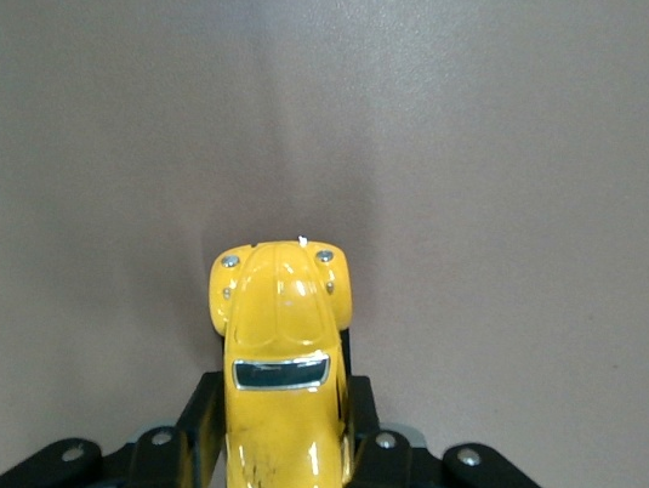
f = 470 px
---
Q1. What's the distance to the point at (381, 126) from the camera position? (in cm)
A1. 16.6 centimetres

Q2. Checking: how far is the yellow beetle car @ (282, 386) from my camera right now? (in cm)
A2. 14.0 centimetres

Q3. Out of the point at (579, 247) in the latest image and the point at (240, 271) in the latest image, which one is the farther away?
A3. The point at (579, 247) in the latest image

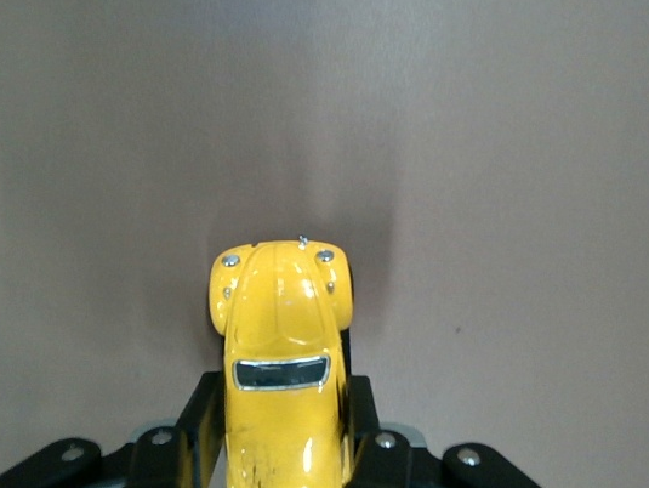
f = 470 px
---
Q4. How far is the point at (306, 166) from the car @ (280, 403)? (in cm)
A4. 7.7 centimetres

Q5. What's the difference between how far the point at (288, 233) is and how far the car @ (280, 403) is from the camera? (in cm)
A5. 2.4 centimetres

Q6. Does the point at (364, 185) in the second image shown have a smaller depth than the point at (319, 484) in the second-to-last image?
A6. No

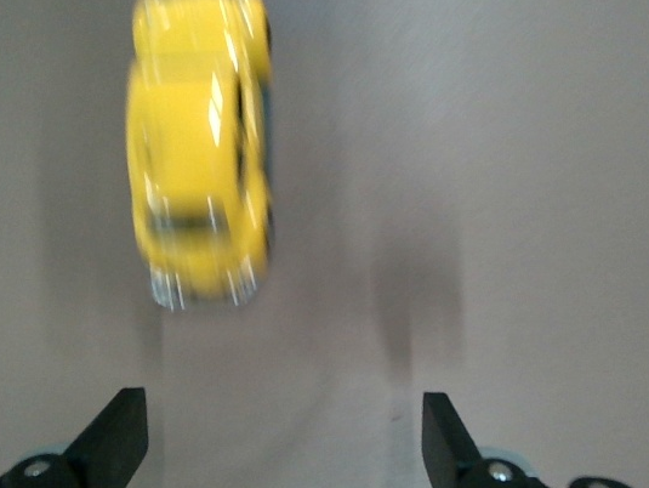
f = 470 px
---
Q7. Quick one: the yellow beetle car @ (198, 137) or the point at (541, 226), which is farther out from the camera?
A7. The point at (541, 226)

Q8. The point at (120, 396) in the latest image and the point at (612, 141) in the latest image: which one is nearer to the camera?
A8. The point at (120, 396) in the latest image

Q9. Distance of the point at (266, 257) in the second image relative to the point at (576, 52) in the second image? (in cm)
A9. 13.2 centimetres

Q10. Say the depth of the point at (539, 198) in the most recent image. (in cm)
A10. 17.2 centimetres

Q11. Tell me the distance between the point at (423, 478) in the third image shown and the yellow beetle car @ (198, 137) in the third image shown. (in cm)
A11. 14.1 centimetres

